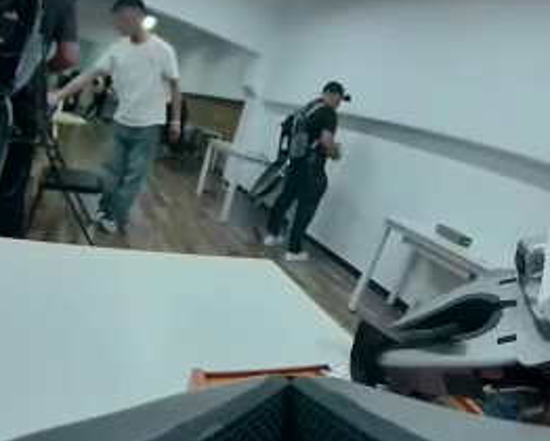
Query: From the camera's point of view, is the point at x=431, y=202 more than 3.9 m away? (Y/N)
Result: N
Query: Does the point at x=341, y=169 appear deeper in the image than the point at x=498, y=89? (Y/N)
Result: Y
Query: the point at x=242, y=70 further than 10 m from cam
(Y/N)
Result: N
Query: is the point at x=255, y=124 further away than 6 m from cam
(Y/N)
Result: N
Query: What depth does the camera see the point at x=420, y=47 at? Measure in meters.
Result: 2.41
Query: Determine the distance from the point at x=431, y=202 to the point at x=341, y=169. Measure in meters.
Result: 1.06
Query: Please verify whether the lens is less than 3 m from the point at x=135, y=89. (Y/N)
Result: Y
